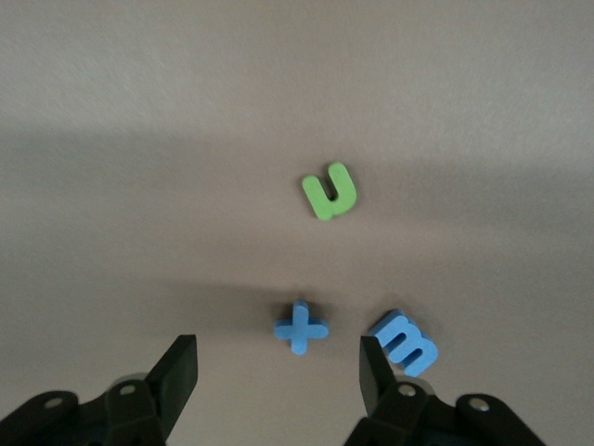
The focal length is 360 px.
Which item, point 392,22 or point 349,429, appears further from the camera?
point 349,429

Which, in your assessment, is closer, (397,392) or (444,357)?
(397,392)

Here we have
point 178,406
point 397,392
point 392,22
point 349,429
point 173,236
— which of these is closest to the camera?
point 397,392

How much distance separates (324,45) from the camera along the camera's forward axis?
169 mm

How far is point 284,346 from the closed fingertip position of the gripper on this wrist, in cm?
4.4

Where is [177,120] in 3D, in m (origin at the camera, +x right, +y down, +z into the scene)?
(-0.061, -0.053, 0.178)

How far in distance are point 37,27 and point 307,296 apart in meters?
0.187

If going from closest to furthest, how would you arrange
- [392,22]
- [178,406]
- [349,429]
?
1. [178,406]
2. [392,22]
3. [349,429]

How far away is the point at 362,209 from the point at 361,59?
0.238ft

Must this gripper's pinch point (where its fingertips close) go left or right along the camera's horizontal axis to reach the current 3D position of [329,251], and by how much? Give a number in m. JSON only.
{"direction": "right", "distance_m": 0.026}

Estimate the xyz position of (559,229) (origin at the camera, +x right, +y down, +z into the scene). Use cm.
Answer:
(13.7, 0.2, 18.9)

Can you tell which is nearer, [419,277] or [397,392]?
[397,392]

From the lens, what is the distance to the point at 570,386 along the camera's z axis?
0.693ft

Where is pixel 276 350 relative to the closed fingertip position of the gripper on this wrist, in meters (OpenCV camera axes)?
(-0.004, 0.010, 0.044)

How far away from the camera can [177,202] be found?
188 millimetres

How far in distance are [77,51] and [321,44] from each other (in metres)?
0.117

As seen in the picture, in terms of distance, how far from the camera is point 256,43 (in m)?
0.169

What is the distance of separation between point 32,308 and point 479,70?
0.270m

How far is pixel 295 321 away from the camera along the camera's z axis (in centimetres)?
19.5

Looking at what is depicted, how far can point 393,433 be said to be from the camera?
8.5cm

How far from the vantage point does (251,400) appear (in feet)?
0.711

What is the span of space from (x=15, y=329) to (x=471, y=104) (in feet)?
0.914

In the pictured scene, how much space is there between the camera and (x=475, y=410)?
9.9 centimetres

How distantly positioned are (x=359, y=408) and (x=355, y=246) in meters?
0.102

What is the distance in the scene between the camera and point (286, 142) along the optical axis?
18.0 centimetres

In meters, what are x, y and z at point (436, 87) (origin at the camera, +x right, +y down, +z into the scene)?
(0.066, -0.067, 0.173)

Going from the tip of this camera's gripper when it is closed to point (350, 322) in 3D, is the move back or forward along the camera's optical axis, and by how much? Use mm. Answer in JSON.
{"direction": "forward", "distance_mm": 39}
